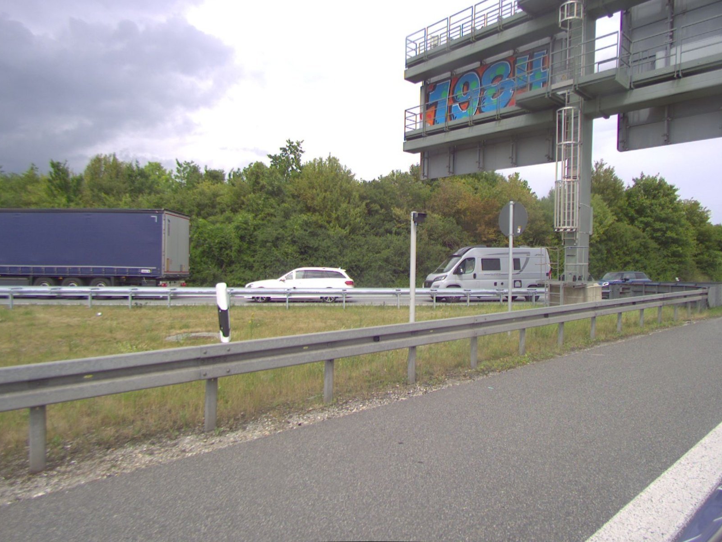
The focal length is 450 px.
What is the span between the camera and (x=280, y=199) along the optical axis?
30.4 m

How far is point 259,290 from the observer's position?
1565 cm

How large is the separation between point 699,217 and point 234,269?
43.3 m

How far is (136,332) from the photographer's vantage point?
1092 centimetres

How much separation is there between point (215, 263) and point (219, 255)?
1.72 feet

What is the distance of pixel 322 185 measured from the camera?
29.1 meters

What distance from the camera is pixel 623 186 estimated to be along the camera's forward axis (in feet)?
121

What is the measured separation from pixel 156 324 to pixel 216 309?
2.81 m

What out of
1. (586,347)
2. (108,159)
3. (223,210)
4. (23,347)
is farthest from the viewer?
(108,159)

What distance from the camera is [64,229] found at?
20.6 metres

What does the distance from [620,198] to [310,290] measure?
104 feet

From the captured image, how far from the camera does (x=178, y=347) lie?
28.6ft

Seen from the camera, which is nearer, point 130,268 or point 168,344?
point 168,344

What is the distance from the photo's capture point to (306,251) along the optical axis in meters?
28.4

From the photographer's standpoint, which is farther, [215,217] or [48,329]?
[215,217]

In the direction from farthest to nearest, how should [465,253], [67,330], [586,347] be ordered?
[465,253] → [67,330] → [586,347]

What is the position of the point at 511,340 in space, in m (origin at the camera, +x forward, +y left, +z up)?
(8.52, -2.89, -1.28)

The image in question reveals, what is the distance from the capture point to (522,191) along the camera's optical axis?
3258 centimetres

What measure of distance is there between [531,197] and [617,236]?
7.25 metres

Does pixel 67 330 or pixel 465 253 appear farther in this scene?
pixel 465 253

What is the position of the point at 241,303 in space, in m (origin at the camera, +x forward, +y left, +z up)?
(17.87, 4.74, -1.23)

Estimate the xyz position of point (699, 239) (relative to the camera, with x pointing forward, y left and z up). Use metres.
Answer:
(41.05, -31.64, 2.85)

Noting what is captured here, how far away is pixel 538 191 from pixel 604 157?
10.2 meters
